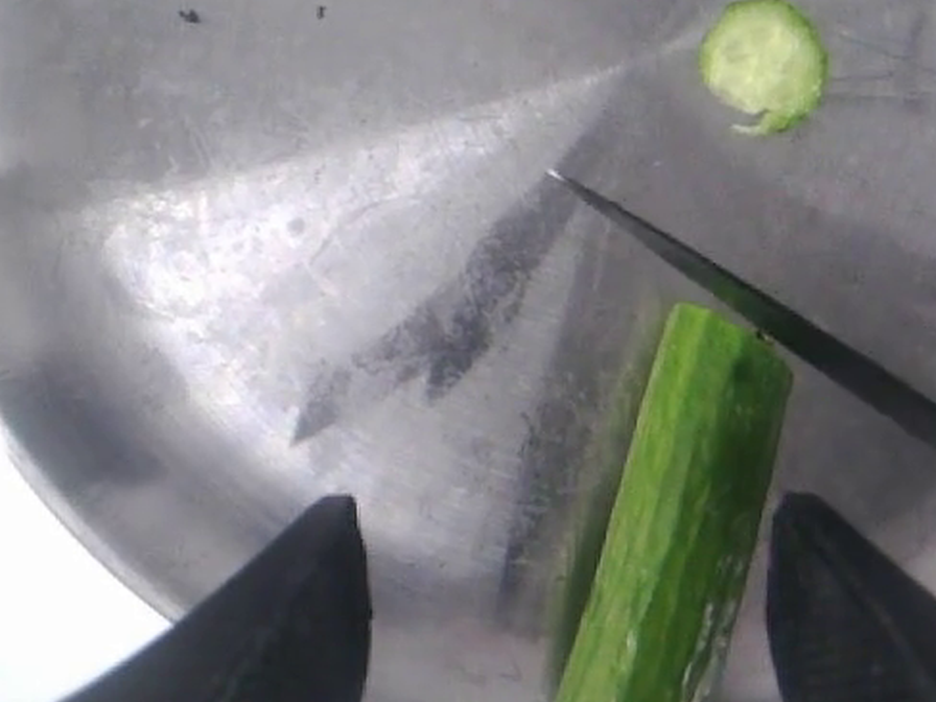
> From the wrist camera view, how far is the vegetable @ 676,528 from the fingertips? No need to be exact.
2 cm
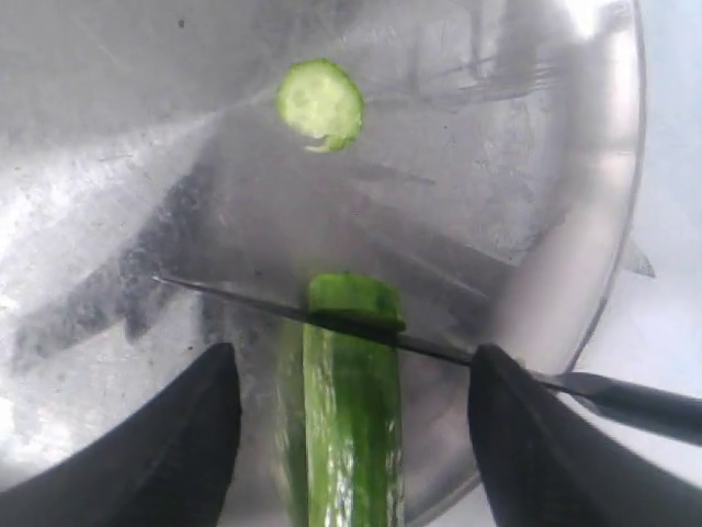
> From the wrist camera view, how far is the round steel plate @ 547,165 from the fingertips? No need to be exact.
10 cm
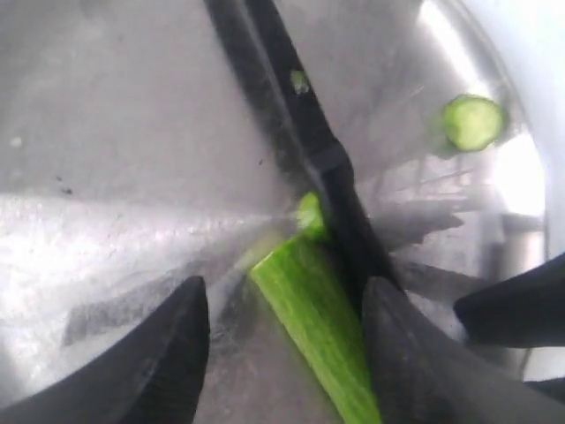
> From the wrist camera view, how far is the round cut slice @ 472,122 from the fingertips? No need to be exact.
14 cm
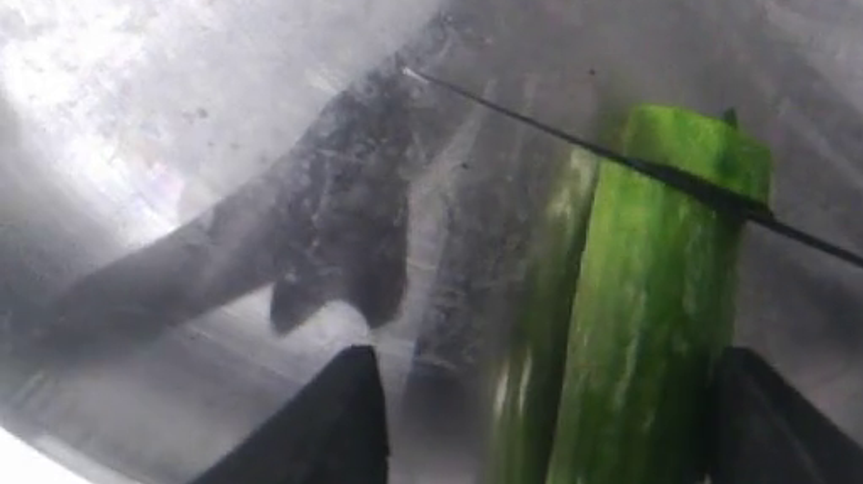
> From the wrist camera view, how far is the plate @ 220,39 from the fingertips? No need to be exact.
7 cm
